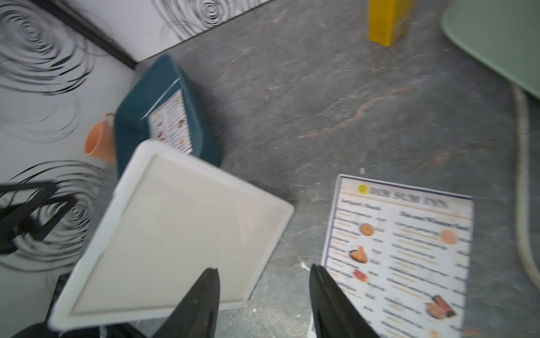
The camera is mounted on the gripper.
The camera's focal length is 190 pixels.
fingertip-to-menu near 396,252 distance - 21.1 centimetres.
